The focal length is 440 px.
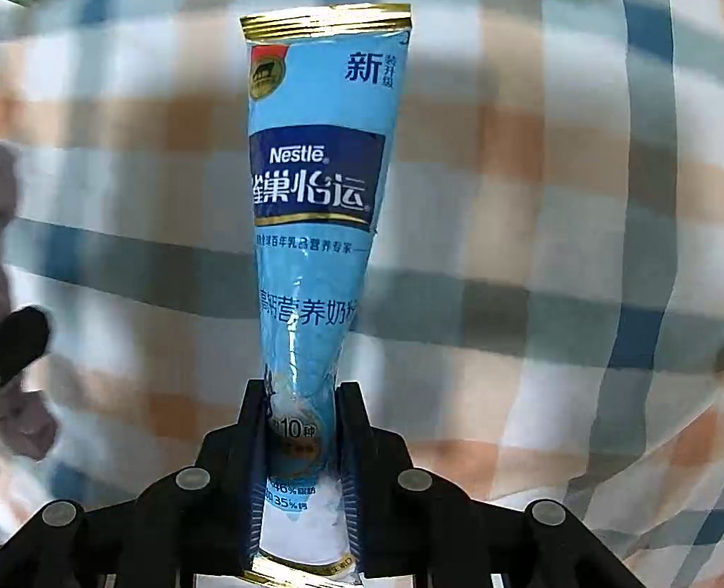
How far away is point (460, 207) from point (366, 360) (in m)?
0.073

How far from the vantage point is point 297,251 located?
0.092m

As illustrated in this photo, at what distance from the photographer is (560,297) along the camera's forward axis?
0.170 meters

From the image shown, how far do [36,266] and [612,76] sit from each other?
298mm

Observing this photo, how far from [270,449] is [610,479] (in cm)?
18.2

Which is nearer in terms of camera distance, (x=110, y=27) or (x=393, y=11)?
(x=393, y=11)

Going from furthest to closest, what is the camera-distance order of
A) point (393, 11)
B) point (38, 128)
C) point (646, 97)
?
point (38, 128) → point (646, 97) → point (393, 11)

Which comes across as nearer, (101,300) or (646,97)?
(646,97)

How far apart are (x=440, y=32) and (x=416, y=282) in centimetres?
10.5

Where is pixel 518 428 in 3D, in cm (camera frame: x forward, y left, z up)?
(18.1, -7.0, -5.9)

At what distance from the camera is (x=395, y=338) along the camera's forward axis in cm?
18.0

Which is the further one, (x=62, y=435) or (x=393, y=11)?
(x=62, y=435)

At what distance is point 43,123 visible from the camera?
176 mm

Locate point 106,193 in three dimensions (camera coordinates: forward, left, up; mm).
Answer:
(181, 121, 48)

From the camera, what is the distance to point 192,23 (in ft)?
0.546

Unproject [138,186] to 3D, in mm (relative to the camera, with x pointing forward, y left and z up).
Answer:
(180, 102, 50)

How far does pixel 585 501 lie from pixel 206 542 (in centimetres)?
19.9

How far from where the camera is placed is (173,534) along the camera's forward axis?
6.0 cm

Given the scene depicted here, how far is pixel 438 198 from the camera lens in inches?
6.71

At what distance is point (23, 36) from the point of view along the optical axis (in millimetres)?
169

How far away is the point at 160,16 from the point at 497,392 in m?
0.234

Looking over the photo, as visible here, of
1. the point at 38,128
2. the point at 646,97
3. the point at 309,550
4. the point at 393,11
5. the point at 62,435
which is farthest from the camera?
the point at 62,435

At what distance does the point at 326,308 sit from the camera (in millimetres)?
94
